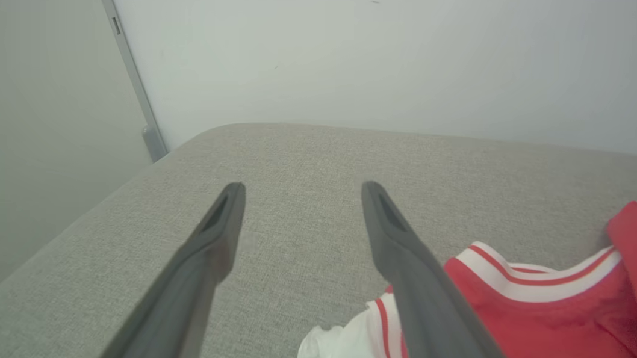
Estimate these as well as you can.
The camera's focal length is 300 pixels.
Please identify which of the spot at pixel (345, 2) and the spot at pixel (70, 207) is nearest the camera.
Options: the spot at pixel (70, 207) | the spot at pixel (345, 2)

the spot at pixel (345, 2)

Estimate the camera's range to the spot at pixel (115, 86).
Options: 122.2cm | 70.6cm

70.6cm

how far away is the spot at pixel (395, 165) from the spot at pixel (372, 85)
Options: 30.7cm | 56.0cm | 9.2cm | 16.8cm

30.7cm

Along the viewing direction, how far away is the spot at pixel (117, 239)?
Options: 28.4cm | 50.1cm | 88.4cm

28.4cm

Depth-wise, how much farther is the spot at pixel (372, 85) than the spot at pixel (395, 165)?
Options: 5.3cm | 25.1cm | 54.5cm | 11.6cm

25.1cm

